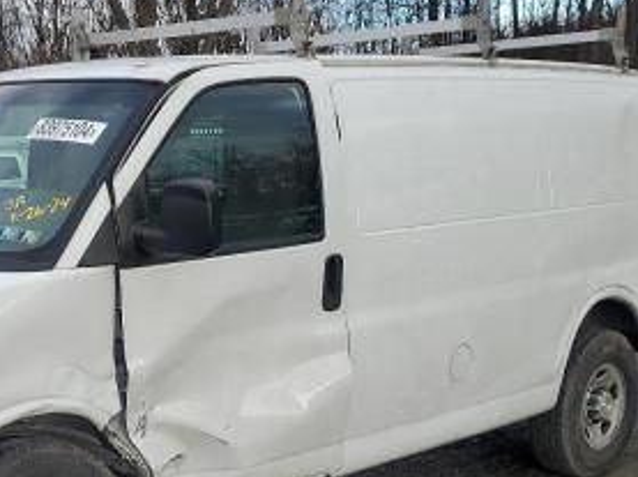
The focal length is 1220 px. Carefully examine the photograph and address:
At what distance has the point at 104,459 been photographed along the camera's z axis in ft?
12.9

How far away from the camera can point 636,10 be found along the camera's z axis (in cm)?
4093

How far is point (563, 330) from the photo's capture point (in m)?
5.91

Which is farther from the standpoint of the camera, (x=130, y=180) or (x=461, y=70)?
(x=461, y=70)

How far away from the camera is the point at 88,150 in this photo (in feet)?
13.5

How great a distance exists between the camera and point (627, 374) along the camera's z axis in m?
6.45

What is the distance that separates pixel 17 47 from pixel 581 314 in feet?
126

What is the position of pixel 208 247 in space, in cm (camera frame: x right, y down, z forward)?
(-36, 3, 397)

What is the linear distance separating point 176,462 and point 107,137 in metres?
1.14

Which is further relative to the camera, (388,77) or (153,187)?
(388,77)

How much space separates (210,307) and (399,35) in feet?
7.51

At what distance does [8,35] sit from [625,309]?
38372 millimetres

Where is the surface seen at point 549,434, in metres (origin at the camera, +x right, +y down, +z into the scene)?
(1.13, 0.97, 6.14)

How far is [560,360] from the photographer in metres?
5.93

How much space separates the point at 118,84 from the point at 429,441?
2008 millimetres

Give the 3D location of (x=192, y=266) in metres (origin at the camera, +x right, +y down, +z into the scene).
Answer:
(-0.43, 0.09, 4.16)

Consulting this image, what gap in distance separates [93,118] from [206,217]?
65 centimetres

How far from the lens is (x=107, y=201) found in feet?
13.0

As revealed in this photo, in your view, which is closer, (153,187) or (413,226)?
(153,187)

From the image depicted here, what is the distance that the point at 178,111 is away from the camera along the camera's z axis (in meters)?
4.24

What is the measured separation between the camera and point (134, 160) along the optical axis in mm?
4078
